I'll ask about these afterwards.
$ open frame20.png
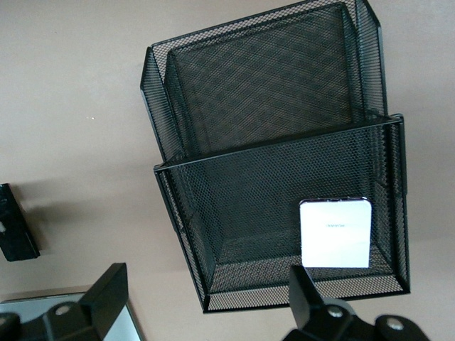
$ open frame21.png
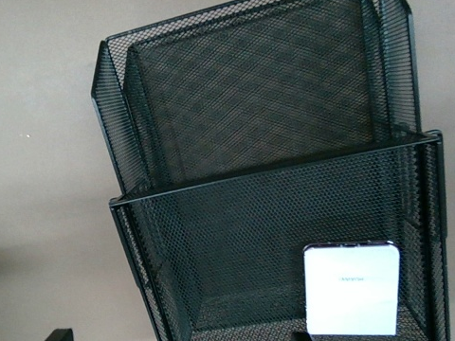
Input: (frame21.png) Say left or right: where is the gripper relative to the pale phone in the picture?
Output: Left.
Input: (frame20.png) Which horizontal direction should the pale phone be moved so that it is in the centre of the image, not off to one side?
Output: Left.
